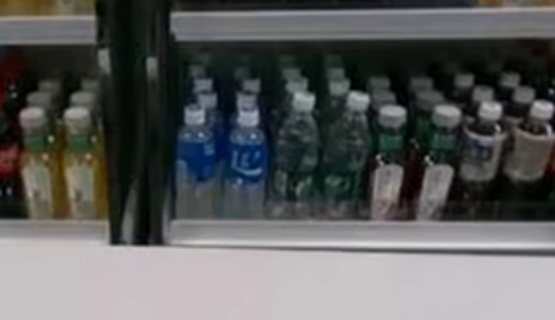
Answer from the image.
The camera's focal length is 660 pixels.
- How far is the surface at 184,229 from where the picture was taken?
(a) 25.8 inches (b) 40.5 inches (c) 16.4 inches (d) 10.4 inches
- (b) 40.5 inches
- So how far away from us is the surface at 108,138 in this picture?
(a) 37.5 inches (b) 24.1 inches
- (a) 37.5 inches
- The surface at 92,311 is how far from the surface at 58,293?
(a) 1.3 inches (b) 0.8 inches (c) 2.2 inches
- (b) 0.8 inches
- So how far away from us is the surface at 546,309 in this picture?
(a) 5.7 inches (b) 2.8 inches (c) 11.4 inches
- (c) 11.4 inches
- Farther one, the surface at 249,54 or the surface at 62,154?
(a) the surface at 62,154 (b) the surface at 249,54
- (b) the surface at 249,54
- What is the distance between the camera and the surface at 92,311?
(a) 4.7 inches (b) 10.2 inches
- (b) 10.2 inches
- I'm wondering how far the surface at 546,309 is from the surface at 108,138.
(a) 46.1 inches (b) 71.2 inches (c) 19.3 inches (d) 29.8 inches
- (d) 29.8 inches
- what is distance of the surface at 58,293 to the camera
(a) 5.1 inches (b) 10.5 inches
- (b) 10.5 inches
